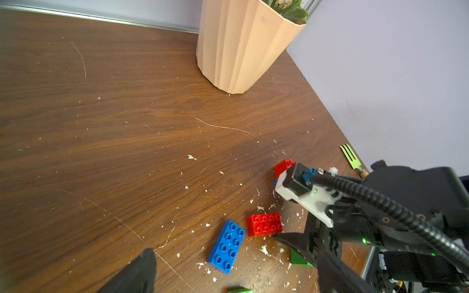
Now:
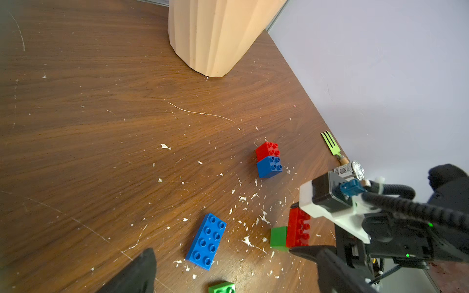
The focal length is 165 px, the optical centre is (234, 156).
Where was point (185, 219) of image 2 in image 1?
[207, 224]
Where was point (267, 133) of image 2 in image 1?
[285, 145]
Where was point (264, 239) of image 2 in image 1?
[281, 249]
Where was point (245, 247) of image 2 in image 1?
[262, 256]
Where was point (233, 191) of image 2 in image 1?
[251, 201]
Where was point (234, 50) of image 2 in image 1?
[254, 70]
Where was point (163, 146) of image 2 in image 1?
[189, 156]
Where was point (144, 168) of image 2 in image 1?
[173, 176]
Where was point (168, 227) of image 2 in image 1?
[192, 231]
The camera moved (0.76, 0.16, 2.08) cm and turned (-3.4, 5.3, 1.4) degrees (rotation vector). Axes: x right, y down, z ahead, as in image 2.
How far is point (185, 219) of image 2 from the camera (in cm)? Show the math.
Same point in image 1: (207, 224)
Lens distortion: small, but non-square pixels can throw off triangulation
Estimated depth ≈ 24.2 cm
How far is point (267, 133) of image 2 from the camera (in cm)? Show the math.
Same point in image 1: (285, 145)
Lens distortion: small
With the camera's turn undone = (285, 145) rotated by (3.4, -5.3, -1.4) degrees = (269, 134)
Disparity in x = 269 - 267 = 2 px, too small to triangulate
Estimated depth ≈ 42.9 cm
